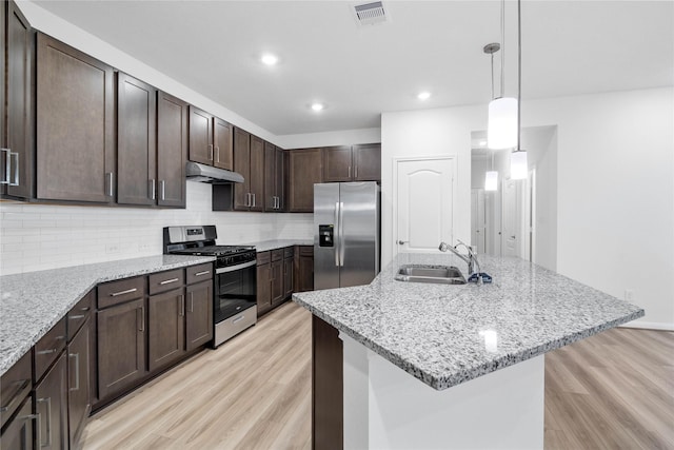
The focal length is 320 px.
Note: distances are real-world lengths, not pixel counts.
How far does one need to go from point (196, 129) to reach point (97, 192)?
4.09ft

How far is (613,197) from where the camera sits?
3.67 m

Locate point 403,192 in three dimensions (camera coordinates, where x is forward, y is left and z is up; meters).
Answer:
(4.27, -0.89, 0.43)

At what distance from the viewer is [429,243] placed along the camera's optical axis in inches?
165

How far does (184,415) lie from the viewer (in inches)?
80.0

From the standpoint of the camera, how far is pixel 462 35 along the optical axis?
2506 mm

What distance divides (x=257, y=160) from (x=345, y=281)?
2036 millimetres

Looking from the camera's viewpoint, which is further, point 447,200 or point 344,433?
point 447,200

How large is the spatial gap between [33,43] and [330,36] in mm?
1880

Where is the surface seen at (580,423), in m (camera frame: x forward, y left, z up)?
(1.95, -1.47, -1.20)

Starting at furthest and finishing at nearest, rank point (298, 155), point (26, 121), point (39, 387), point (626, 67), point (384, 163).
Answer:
point (298, 155) → point (384, 163) → point (626, 67) → point (26, 121) → point (39, 387)

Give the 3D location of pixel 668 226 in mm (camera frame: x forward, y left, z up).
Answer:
(3531, -3630, -12)

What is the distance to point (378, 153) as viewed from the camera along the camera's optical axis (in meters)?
4.75

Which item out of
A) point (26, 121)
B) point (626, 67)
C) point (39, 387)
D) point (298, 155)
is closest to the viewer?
point (39, 387)

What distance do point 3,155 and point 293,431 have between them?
2112 millimetres

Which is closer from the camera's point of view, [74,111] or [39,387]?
[39,387]

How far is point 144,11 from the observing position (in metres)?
2.19

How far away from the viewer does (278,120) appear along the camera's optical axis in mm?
4684

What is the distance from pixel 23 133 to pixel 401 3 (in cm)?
239

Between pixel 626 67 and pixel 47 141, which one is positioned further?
pixel 626 67

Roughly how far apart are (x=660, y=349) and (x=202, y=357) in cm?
424

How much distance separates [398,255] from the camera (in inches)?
122

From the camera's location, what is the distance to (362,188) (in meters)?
4.26
